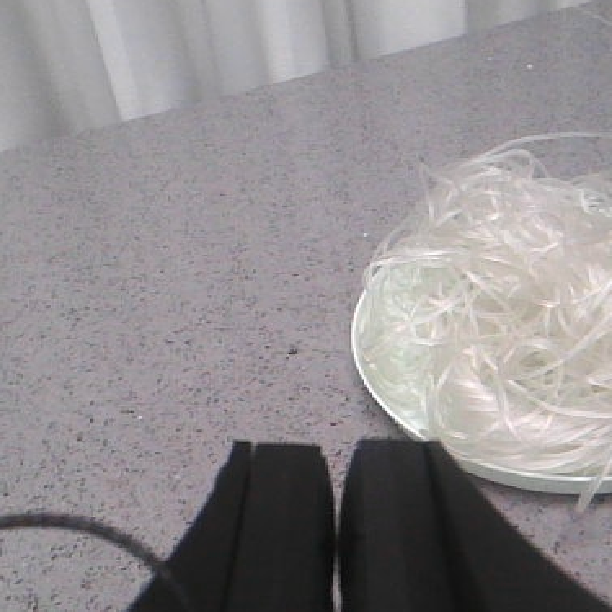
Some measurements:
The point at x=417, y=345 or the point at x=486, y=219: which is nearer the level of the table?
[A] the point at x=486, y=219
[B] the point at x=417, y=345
[B] the point at x=417, y=345
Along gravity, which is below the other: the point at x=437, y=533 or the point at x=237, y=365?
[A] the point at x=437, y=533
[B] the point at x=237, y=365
[B] the point at x=237, y=365
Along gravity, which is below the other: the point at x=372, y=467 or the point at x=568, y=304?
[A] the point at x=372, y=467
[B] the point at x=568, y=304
[B] the point at x=568, y=304
